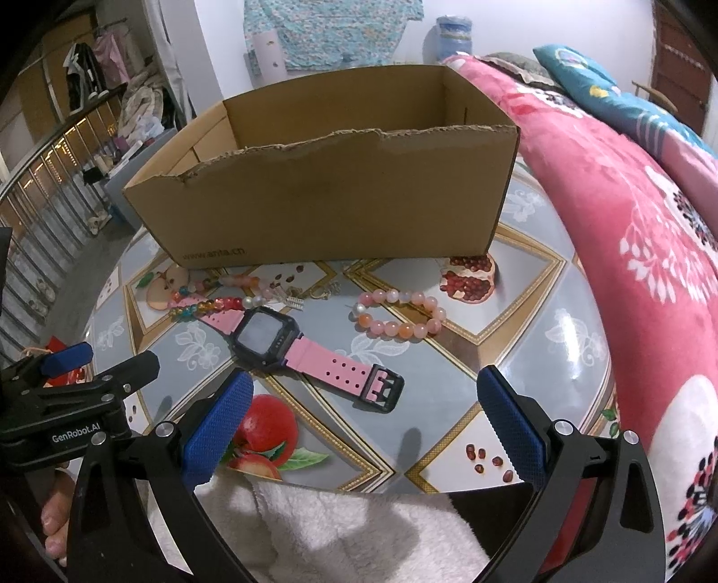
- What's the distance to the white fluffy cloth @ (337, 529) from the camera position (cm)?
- Roughly 11.8cm.
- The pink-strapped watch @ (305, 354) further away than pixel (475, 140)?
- Yes
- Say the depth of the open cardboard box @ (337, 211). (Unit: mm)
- I'd estimate 179mm.
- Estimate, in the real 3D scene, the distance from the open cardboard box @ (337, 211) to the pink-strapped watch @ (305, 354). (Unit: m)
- Estimated: 0.096m.
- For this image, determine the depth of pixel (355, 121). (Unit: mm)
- I'd estimate 307mm.
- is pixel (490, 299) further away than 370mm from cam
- No
